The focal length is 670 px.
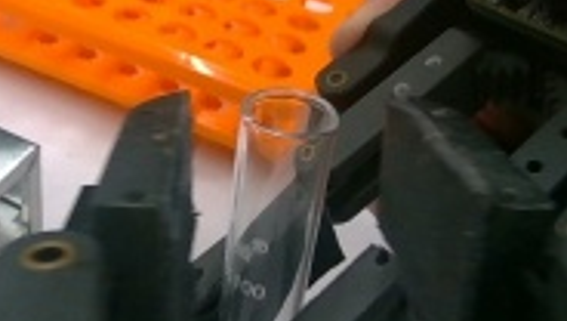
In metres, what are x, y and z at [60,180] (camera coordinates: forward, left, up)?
(0.279, 0.096, -0.009)

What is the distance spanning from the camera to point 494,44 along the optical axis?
158mm

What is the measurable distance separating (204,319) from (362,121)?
0.057 meters

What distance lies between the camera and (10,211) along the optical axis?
19.1 cm

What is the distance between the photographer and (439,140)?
8.9 centimetres

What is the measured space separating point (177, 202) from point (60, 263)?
0.017 metres

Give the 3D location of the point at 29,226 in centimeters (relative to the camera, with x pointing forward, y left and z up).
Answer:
(20.3, 7.9, -2.1)

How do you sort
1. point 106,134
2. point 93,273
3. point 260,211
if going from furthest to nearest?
1. point 106,134
2. point 260,211
3. point 93,273

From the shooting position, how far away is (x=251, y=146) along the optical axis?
105mm

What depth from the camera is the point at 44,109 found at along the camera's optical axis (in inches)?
12.13

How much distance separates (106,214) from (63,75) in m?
0.246

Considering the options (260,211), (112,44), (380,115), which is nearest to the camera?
(260,211)

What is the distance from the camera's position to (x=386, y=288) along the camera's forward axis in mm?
120

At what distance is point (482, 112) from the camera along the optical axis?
0.601 feet

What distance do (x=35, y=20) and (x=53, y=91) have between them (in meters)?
0.042

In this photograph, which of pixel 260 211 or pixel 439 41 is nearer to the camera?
pixel 260 211

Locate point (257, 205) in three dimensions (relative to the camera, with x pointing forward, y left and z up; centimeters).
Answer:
(10.9, 0.5, -0.7)

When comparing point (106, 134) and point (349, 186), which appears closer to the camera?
point (349, 186)

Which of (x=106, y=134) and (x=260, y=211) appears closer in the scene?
(x=260, y=211)

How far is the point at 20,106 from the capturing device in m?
0.307

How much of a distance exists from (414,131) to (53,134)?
239 millimetres

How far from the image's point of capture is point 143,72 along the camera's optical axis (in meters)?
0.310

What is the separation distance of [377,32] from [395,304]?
0.227 feet
